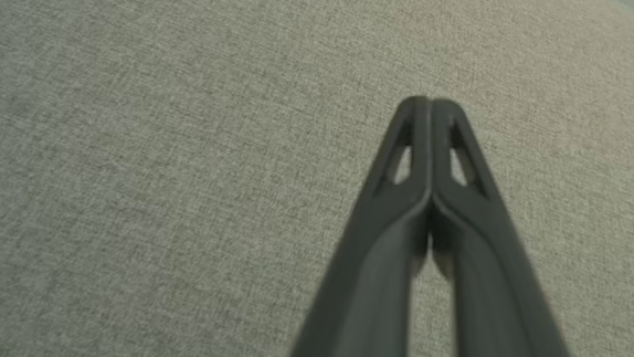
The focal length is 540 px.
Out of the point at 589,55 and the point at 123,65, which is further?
the point at 589,55

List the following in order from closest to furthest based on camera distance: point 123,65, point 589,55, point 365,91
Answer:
point 123,65
point 365,91
point 589,55

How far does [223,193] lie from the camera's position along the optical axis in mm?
191

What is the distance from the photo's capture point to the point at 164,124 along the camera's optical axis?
19.7cm

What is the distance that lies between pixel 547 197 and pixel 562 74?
0.10 m

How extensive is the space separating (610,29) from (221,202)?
0.31 m

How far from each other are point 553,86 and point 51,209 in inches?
9.43

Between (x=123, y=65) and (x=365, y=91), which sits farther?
(x=365, y=91)

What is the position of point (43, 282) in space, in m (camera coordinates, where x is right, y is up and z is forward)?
(-0.073, -0.027, 0.165)

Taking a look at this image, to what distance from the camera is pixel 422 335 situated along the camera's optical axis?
18.7 centimetres

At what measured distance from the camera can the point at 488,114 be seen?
0.25 m

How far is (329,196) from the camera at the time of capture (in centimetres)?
20.2

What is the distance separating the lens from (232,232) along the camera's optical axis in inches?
7.32

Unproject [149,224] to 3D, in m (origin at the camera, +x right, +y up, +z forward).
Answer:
(-0.050, -0.014, 0.180)

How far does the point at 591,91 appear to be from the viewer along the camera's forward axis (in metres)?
0.29

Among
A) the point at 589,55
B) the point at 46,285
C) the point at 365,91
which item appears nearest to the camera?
the point at 46,285

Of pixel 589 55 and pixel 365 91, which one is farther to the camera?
pixel 589 55

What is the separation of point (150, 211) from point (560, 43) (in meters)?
0.26

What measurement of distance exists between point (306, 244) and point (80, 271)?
66 mm

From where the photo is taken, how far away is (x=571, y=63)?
0.990ft

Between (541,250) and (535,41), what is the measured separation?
144 millimetres

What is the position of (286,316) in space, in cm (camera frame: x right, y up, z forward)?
(-0.8, -4.2, 17.9)

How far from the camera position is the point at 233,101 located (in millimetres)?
210
